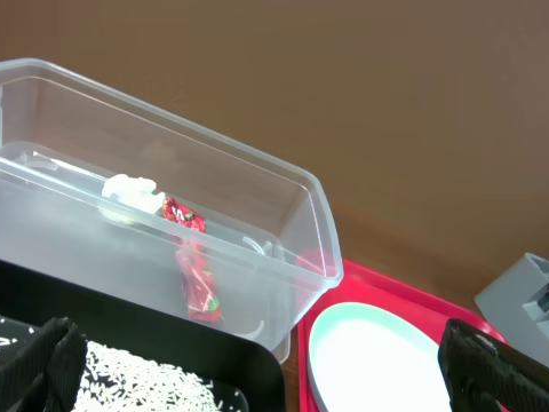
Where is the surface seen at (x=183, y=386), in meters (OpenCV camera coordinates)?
(-0.063, 0.125, 0.254)

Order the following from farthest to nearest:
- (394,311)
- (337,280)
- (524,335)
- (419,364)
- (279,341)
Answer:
(524,335), (394,311), (419,364), (279,341), (337,280)

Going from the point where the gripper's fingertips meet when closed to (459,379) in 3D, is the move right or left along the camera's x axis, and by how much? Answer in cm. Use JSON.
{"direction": "right", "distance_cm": 4.7}

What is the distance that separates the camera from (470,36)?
524 millimetres

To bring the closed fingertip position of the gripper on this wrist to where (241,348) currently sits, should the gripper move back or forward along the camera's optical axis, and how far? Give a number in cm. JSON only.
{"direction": "forward", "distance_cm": 16.6}

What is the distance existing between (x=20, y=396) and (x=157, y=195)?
31.6cm

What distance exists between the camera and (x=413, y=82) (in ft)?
1.817

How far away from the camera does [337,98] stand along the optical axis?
0.566m

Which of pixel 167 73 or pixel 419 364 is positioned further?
pixel 167 73

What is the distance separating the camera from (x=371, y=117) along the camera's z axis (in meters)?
0.579

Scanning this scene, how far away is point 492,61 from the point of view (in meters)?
0.539

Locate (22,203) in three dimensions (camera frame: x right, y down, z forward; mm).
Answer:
(-159, -2, 227)

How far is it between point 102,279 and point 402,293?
0.366 m

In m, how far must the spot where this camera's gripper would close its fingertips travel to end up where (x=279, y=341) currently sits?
0.225

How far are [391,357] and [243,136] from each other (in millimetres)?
382

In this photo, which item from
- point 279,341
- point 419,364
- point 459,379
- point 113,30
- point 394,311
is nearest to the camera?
point 459,379

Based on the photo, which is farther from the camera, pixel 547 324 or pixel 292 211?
pixel 547 324

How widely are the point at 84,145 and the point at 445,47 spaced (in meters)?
0.494

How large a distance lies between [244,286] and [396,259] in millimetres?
379

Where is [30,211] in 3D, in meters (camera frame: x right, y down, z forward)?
(-0.157, 0.003, 0.232)

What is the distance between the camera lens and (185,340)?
0.255 metres

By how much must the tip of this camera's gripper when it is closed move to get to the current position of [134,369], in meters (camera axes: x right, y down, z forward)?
(-0.091, 0.077, 0.153)

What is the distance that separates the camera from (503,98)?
56.5 cm

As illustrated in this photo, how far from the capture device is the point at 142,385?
0.790 feet

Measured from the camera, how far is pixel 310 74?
54.9 cm

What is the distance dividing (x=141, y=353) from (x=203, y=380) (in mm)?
48

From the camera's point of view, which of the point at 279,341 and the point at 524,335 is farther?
the point at 524,335
